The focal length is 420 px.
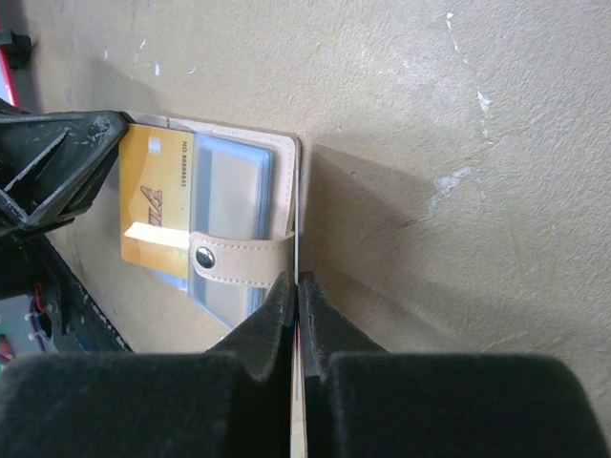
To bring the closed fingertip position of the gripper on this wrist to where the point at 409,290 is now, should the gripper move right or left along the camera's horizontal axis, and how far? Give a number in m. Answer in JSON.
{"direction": "right", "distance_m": 0.041}

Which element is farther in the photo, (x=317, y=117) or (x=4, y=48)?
(x=4, y=48)

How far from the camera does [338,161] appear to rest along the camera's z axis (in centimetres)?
16.2

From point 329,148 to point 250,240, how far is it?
0.049 m

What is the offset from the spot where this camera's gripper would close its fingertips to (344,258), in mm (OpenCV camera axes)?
(19, -6, 19)

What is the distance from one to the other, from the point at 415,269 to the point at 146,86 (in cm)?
20.0

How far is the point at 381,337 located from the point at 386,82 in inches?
3.72

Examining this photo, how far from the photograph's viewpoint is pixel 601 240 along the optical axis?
0.353ft

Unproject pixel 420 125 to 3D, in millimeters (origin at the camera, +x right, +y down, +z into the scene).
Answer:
(38, -34, 136)

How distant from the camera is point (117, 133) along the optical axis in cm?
23.0

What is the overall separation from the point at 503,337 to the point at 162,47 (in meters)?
0.223

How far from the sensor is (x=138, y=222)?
0.793 feet

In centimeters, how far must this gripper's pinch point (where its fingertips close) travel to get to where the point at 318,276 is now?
3.2

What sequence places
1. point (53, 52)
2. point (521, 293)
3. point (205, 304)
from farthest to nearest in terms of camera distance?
1. point (53, 52)
2. point (205, 304)
3. point (521, 293)

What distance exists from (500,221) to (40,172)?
245 millimetres

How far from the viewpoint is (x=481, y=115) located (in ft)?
0.403

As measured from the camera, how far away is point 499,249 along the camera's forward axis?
0.412ft

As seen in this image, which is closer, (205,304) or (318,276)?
(318,276)

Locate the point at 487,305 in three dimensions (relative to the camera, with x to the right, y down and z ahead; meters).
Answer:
(0.058, 0.024, 0.131)

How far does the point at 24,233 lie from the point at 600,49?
0.930 ft

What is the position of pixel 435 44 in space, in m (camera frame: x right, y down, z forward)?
(0.040, -0.057, 0.128)

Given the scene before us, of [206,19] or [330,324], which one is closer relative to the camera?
[330,324]

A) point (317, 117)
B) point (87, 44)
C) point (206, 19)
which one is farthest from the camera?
point (87, 44)

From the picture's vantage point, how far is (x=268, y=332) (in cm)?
8.8

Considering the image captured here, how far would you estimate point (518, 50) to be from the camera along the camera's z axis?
11.3 centimetres

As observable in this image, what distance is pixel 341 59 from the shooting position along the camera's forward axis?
0.153 metres

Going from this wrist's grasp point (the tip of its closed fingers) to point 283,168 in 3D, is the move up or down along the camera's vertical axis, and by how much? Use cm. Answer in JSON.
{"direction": "up", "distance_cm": 4.3}
